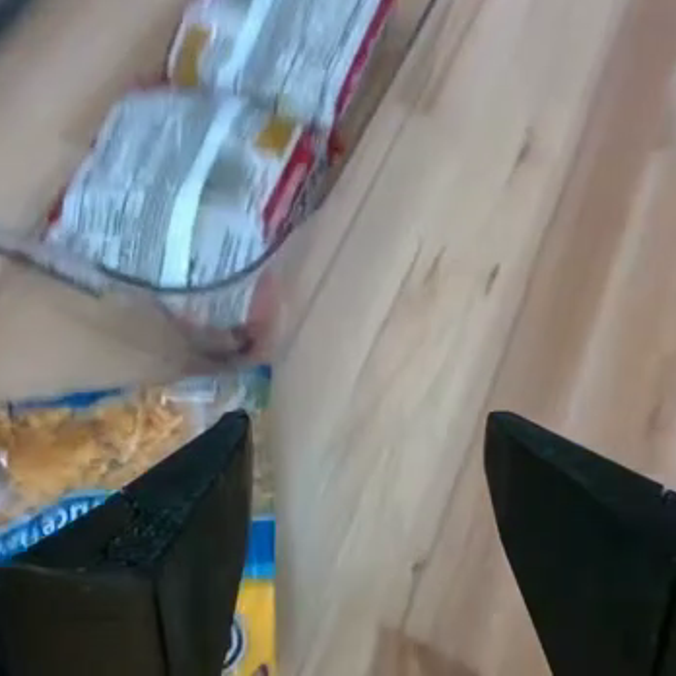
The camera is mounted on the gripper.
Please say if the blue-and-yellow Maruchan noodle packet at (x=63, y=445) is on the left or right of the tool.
left

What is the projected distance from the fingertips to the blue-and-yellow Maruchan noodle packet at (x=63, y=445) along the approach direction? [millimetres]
117

